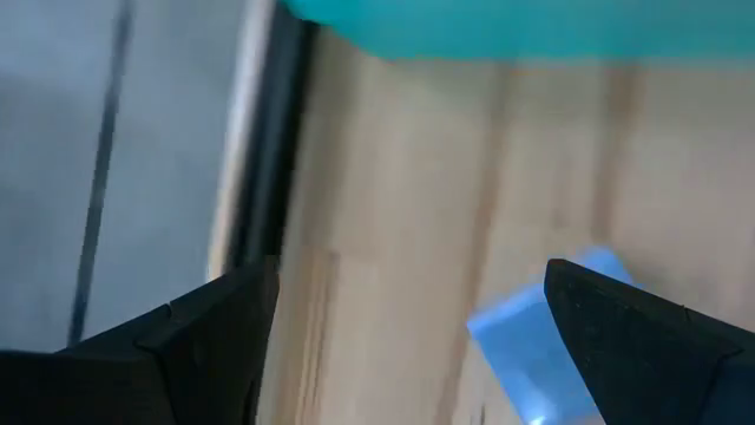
**Determine the vertical component, in the gripper camera image, of the blue charger block at (514,332)'s offset from the gripper's pointing line.**
1.0 inches down

**side-to-side offset of the blue charger block at (514,332) from fingertips**
1.4 inches right

**How much further along its pointing direction must the tool tip go to reach the level of the blue charger block at (514,332)?**
around 0.4 inches

